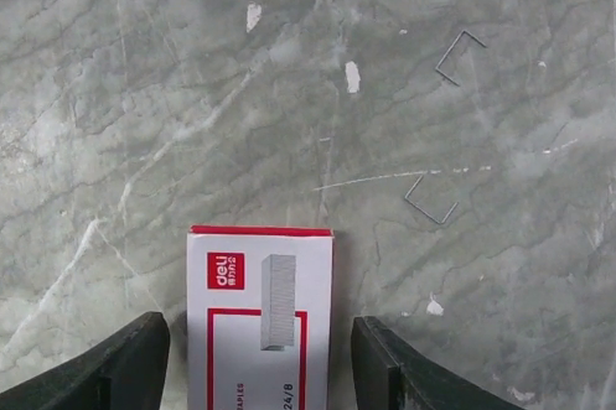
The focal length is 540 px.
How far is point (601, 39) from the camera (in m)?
0.14
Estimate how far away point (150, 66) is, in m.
0.15
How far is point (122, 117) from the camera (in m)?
0.15
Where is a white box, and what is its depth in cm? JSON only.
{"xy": [257, 268], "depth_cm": 14.2}
